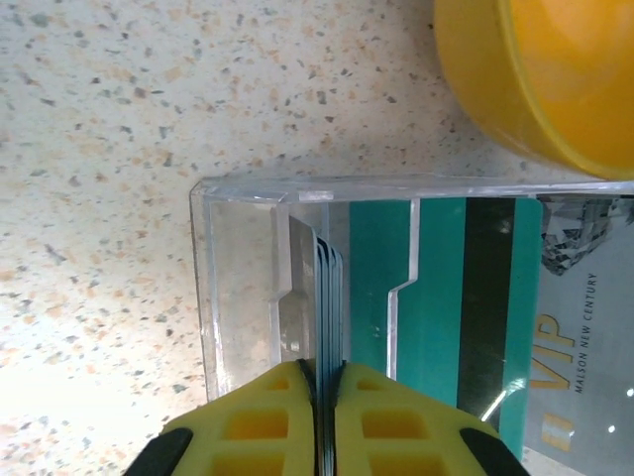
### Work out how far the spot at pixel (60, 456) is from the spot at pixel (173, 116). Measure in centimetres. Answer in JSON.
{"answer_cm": 11.6}

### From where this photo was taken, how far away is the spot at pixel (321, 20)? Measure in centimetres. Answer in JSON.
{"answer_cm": 13.2}

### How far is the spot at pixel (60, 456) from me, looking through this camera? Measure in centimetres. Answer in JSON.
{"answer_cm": 12.5}

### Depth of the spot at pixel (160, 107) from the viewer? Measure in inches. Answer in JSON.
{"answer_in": 4.7}

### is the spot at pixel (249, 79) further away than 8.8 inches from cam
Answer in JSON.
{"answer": false}

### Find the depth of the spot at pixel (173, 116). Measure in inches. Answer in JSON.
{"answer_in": 4.8}

